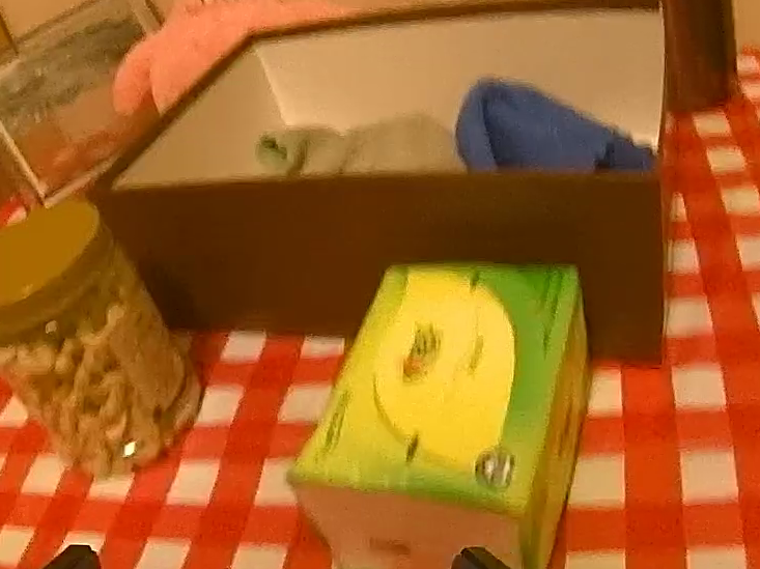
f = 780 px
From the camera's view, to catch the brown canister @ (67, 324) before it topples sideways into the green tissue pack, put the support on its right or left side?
Right.

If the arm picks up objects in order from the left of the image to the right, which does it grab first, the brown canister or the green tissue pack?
The brown canister.

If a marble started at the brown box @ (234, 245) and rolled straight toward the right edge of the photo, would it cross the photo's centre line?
Yes.

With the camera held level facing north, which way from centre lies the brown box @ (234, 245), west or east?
West.

